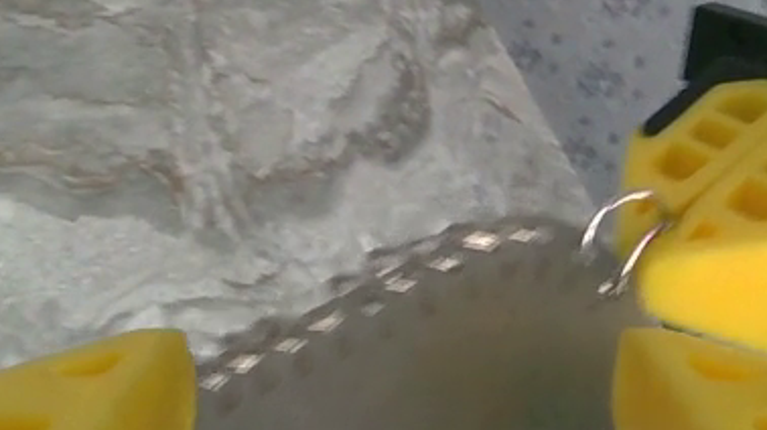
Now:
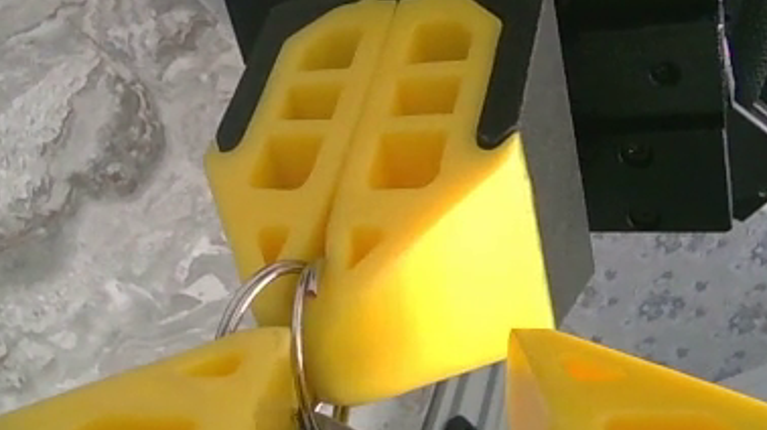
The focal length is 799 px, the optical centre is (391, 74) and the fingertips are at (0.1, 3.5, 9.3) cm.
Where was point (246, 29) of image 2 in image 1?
[695, 62]
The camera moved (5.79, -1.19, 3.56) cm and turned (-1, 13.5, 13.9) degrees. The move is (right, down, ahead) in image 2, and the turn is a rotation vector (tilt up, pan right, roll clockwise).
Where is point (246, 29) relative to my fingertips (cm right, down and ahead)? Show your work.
Same point in image 1: (695, 62)
Lens distortion: small
With the camera's turn undone = (695, 62) rotated by (1, -13.5, -13.9) degrees = (483, 3)
Parallax in x = 483 − 246 = 237 px
Pixels from centre = 483 − 391 = 92 px
Depth = (focal length × move right − pixels from centre × move ahead) ÷ parallax = (799 × 5.79 − 92 × 3.56) ÷ 237 = (4626.21 − 327.52) ÷ 237 = 4298.69 ÷ 237 = 18.1 cm
Right of the camera = (x − centre x) × depth ÷ focal length = (246 − 391) × 18.1 ÷ 799 = -3.3 cm
Down from the camera = (y − centre y) × depth ÷ focal length = (29 − 74) × 18.1 ÷ 799 = -1.0 cm
Offset = (right, down, depth) − fingertips = (-3.3, -1.0, 18.1) − (0.1, 3.5, 9.3) = (-3.4, -4.5, 8.8) cm
Between the fingers? no
